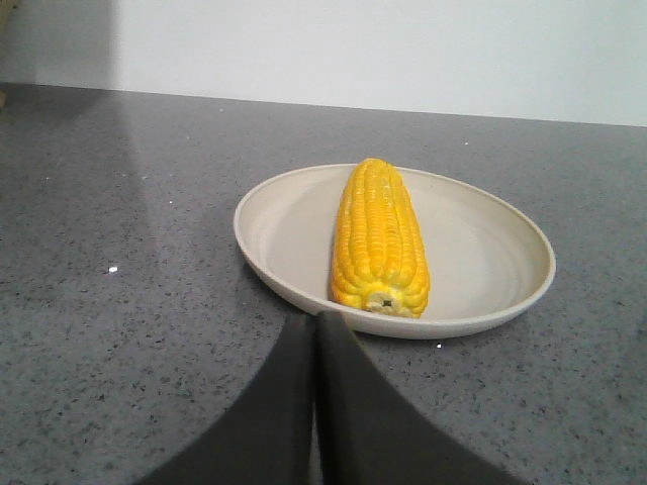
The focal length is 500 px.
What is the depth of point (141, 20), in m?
0.606
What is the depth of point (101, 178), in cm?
41.3
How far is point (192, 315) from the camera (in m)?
0.267
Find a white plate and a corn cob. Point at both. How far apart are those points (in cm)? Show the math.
White plate: at (490, 258), depth ≈ 32.5 cm
Corn cob: at (378, 270), depth ≈ 23.8 cm
Difference across the image ≈ 8.4 cm
Depth difference = 32.5 - 23.8 = 8.7 cm
Total distance = sqrt(difference across the image^2 + depth difference^2) = sqrt(8.4^2 + 8.7^2) = 12.1 cm
